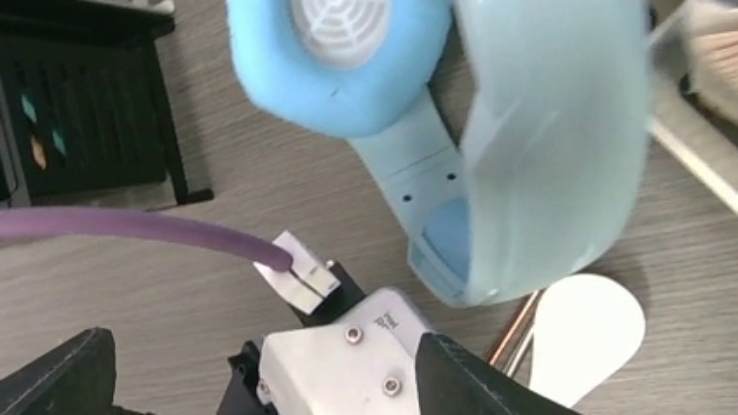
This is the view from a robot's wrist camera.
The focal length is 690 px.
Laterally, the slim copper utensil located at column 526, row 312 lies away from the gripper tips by twelve centimetres to the right.
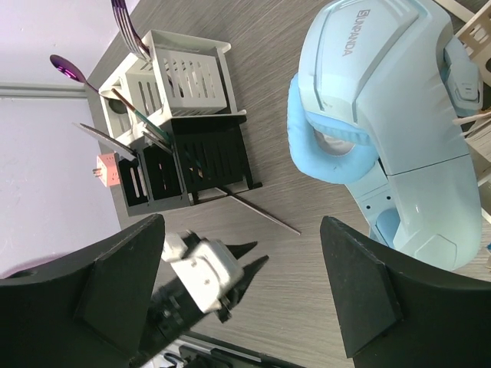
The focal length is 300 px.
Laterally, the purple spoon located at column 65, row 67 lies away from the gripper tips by twenty-seven centimetres to the left.
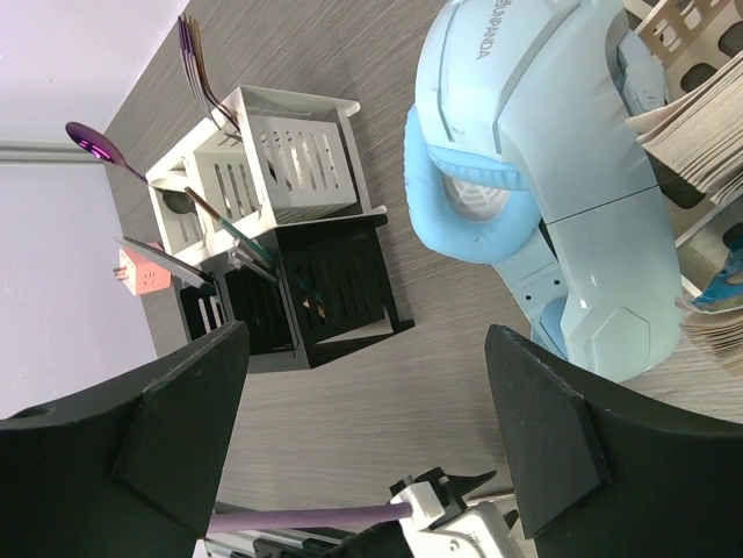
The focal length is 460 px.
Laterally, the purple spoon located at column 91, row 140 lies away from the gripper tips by twenty-six centimetres to the left.
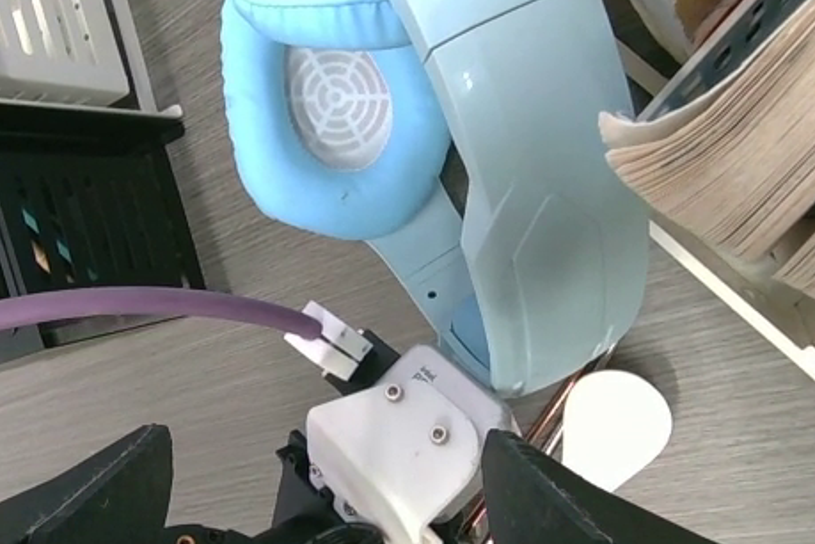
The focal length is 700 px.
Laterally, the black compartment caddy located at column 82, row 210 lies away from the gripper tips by twelve centimetres to the left.
